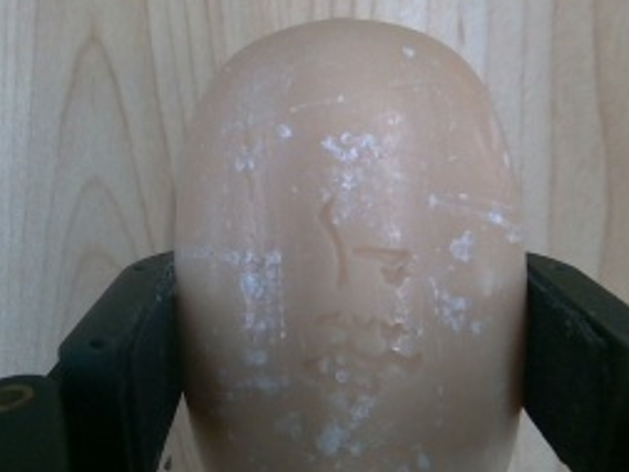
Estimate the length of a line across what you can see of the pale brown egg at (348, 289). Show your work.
Real size: about 5.2 cm
Edges: (180, 289), (523, 289)
Size in pixels = 523 - 180 = 343 px
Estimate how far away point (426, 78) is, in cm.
7.8
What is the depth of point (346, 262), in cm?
7.1
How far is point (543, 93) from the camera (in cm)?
12.1
